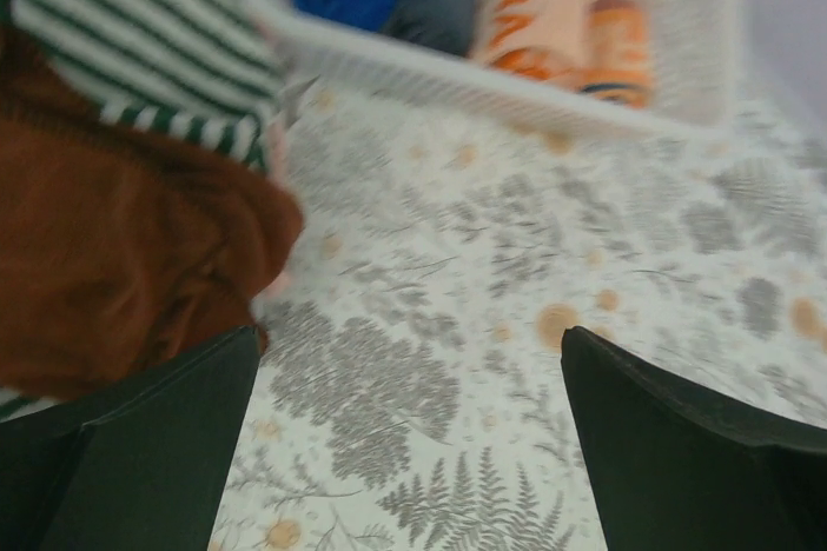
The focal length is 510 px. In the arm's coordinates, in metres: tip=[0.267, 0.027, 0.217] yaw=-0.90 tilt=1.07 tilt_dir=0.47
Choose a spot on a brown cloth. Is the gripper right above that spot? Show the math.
Brown cloth: at (105, 239)
Spot straight below the gripper: (310, 348)
Offset right in the picture ≈ -0.104 m
Offset up in the picture ≈ 0.046 m
Picture right, in the arm's axes = (cos(yaw), sin(yaw)) = (cos(-0.90), sin(-0.90)) = (0.622, -0.783)
Picture up, in the arm's axes = (-sin(yaw), cos(yaw)) = (0.783, 0.622)
Move = offset right × picture right + offset up × picture up = -0.104 × (0.622, -0.783) + 0.046 × (0.783, 0.622) = (-0.029, 0.110) m
New position = tip + move = (0.267, 0.027) + (-0.029, 0.110) = (0.238, 0.137) m
Length of the move = √((-0.029)² + 0.110²) = 0.114 m
Lined up (within 0.02 m)? 0.114 ≥ 0.02, so no
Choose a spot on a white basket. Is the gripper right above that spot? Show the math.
White basket: at (688, 114)
Spot straight below the gripper: (310, 348)
Offset right in the picture ≈ 0.259 m
Offset up in the picture ≈ 0.171 m
Picture right, in the arm's axes = (cos(yaw), sin(yaw)) = (cos(-0.90), sin(-0.90)) = (0.622, -0.783)
Picture up, in the arm's axes = (-sin(yaw), cos(yaw)) = (0.783, 0.622)
Move = offset right × picture right + offset up × picture up = 0.259 × (0.622, -0.783) + 0.171 × (0.783, 0.622) = (0.295, -0.096) m
New position = tip + move = (0.267, 0.027) + (0.295, -0.096) = (0.562, -0.069) m
Length of the move = √(0.295² + (-0.096)²) = 0.310 m
Lined up (within 0.02 m)? 0.310 ≥ 0.02, so no
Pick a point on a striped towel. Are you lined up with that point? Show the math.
Striped towel: at (157, 50)
Spot straight below the gripper: (310, 348)
Offset right in the picture ≈ -0.094 m
Offset up in the picture ≈ 0.151 m
Picture right, in the arm's axes = (cos(yaw), sin(yaw)) = (cos(-0.90), sin(-0.90)) = (0.622, -0.783)
Picture up, in the arm's axes = (-sin(yaw), cos(yaw)) = (0.783, 0.622)
Move = offset right × picture right + offset up × picture up = -0.094 × (0.622, -0.783) + 0.151 × (0.783, 0.622) = (0.060, 0.168) m
New position = tip + move = (0.267, 0.027) + (0.060, 0.168) = (0.327, 0.195) m
Length of the move = √(0.060² + 0.168²) = 0.178 m
Lined up (within 0.02 m)? 0.178 ≥ 0.02, so no
